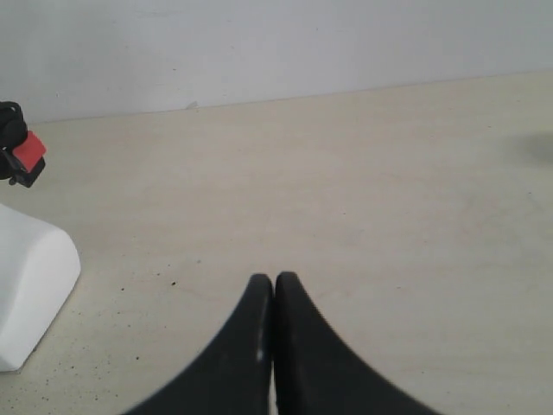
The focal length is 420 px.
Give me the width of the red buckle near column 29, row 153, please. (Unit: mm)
about 22 mm
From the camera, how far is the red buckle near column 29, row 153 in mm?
about 320 mm
